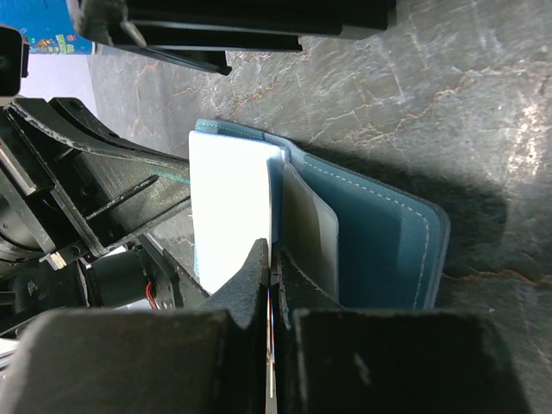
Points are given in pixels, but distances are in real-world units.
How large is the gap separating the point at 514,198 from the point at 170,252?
0.321 metres

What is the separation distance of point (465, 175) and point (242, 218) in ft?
0.360

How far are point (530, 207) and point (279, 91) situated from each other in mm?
102

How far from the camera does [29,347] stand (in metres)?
0.032

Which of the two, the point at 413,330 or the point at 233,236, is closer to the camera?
the point at 413,330

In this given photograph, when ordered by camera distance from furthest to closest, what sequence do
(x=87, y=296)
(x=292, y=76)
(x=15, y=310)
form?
(x=87, y=296)
(x=15, y=310)
(x=292, y=76)

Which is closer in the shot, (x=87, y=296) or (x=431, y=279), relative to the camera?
(x=431, y=279)

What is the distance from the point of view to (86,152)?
0.195 meters

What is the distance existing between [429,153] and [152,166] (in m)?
0.151

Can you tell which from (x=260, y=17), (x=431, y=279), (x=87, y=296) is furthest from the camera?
(x=87, y=296)

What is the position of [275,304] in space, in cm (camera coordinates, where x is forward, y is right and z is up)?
(8.3, 0.0, -2.3)

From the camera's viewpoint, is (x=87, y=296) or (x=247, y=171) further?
(x=87, y=296)

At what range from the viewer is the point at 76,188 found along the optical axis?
196mm

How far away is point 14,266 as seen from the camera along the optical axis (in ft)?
0.795

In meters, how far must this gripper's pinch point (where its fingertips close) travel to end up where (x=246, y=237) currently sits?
0.029

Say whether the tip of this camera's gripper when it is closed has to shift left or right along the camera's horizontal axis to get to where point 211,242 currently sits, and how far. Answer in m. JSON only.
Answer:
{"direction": "left", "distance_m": 0.034}

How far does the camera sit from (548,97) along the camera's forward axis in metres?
0.071

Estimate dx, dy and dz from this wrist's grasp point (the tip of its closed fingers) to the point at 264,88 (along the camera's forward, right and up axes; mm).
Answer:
(4, -3, 72)

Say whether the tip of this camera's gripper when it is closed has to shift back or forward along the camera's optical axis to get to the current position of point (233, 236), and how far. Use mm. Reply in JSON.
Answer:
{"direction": "forward", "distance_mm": 33}

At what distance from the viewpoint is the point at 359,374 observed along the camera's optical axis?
30mm

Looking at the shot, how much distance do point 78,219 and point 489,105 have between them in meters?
0.203

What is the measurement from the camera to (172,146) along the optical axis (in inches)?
10.79

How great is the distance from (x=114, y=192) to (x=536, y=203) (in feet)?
0.651

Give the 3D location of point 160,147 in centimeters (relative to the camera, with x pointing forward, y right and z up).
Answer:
(29.9, -10.1, 5.4)

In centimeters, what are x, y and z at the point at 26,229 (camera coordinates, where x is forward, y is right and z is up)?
(20.9, -15.5, -1.3)

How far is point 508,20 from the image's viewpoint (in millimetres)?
73

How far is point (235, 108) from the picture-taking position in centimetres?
17.8
